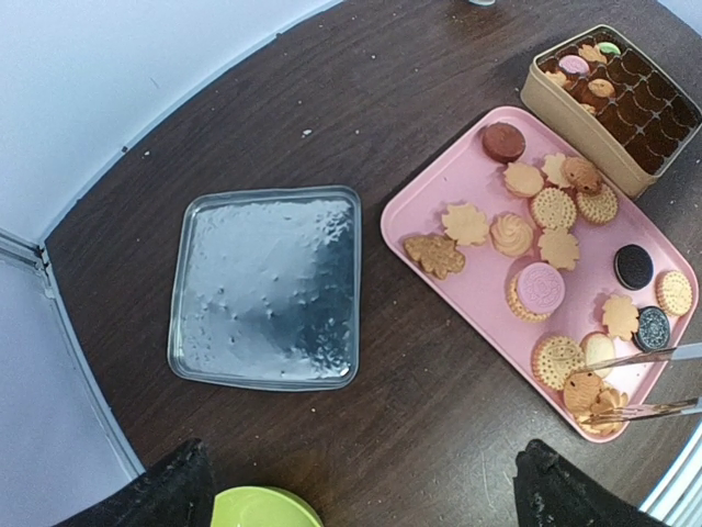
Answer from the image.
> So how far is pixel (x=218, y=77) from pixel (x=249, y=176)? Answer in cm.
They're about 18.2 cm apart.
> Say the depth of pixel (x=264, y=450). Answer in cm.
29.7 cm, roughly.
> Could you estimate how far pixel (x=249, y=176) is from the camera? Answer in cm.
I'd estimate 37.2 cm.
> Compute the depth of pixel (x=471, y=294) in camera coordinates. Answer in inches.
About 12.3 in.
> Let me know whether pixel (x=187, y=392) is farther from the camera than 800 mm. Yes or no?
no
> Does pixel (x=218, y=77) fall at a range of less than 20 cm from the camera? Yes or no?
no
